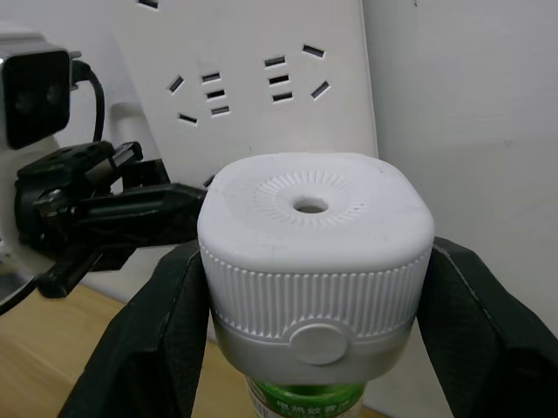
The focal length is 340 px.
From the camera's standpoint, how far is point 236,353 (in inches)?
3.21

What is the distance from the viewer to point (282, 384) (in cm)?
8.2

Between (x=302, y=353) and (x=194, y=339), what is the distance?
24 millimetres

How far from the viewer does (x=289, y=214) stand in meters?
0.08

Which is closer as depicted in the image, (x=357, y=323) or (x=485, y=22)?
(x=357, y=323)

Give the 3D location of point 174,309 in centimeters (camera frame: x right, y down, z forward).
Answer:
(-2.0, 1.9, 6.6)

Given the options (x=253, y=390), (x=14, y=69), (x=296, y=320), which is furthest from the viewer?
(x=14, y=69)

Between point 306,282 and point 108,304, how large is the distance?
474 mm

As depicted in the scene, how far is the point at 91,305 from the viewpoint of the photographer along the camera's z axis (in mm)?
466

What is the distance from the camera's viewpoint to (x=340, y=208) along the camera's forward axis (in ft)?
0.27

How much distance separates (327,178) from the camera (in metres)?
0.10

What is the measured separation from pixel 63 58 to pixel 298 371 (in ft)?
0.53

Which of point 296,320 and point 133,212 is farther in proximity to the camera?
point 133,212

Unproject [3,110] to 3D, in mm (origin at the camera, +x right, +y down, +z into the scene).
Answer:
(-105, -39, 127)

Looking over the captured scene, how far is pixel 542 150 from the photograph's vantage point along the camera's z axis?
0.488 ft

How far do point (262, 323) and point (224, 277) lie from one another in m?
0.01

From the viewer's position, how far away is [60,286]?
13.5 cm

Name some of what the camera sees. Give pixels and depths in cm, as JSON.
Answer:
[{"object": "mosquito repellent heater", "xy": [316, 253], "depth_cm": 6.7}]
